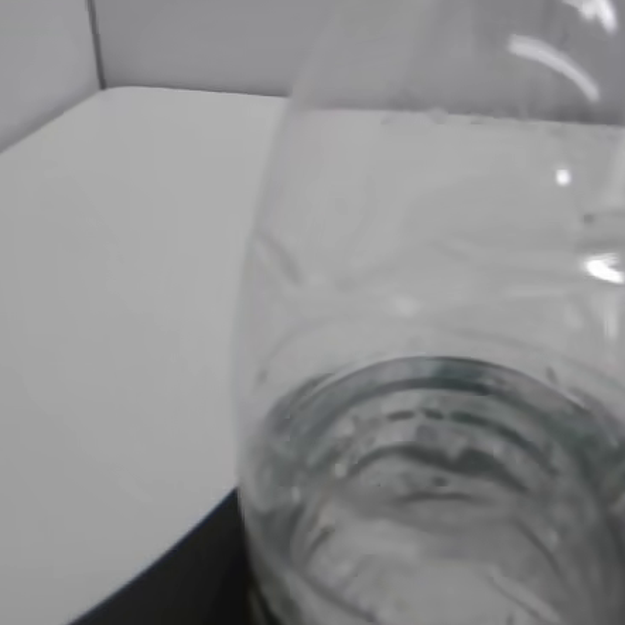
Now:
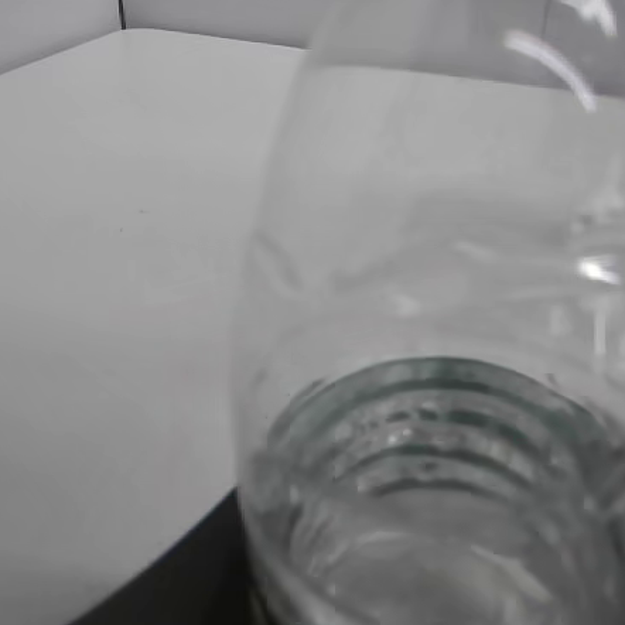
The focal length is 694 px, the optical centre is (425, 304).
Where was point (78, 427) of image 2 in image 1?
hidden
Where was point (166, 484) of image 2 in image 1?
out of view
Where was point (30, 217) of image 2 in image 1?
[68, 351]
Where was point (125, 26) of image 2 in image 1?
[104, 85]
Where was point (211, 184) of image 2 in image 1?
[246, 285]
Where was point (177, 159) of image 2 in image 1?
[203, 255]
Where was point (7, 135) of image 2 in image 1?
[17, 242]
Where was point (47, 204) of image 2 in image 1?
[82, 331]
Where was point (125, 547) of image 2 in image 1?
out of view
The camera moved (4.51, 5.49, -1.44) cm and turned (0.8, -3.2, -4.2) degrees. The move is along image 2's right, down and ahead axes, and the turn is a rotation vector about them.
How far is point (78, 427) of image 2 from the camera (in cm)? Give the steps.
Match in image 1: hidden, so can't triangulate
Depth by eye ~ 21.7 cm
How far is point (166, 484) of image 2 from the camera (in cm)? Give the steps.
Match in image 1: out of view, so can't triangulate
Depth by eye ~ 20.2 cm
